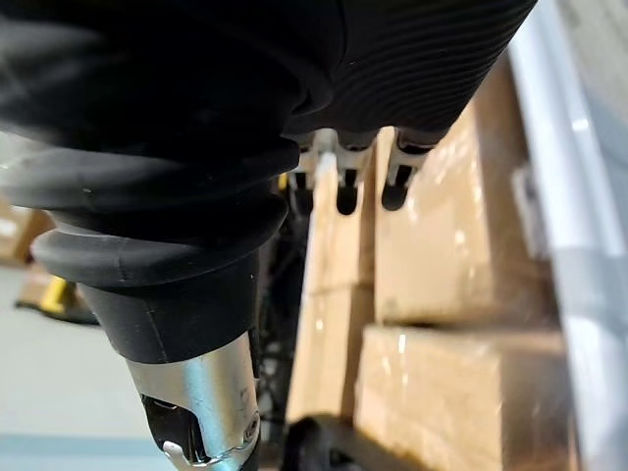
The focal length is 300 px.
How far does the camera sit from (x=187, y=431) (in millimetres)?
82

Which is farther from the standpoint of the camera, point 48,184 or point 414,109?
point 414,109

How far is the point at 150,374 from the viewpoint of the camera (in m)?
0.072

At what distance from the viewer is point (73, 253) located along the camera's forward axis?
5.3 cm

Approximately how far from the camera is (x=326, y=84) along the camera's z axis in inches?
2.38

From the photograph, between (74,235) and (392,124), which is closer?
(74,235)

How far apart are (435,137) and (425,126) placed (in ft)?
0.043

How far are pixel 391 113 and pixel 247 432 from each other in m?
0.107

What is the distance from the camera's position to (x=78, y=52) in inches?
1.47

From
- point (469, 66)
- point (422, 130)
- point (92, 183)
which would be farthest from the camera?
point (422, 130)

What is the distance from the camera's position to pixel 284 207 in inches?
2.85

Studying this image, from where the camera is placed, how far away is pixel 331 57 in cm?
5.5

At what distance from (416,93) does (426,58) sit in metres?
0.012

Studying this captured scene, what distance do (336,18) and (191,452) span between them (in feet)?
0.364

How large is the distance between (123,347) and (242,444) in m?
0.053

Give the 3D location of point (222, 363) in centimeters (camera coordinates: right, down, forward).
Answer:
(-2.1, 3.0, 7.6)

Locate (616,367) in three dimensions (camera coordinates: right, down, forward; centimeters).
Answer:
(17.7, 6.8, 16.2)

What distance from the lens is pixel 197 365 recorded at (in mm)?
73

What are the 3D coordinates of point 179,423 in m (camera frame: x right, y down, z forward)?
(-0.034, 0.048, 0.080)

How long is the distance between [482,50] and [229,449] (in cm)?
12.5

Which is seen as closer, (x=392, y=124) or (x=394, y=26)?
(x=394, y=26)

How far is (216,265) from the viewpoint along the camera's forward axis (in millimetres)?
58

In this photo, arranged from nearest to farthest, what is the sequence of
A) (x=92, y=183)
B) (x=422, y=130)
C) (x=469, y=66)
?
(x=92, y=183)
(x=469, y=66)
(x=422, y=130)
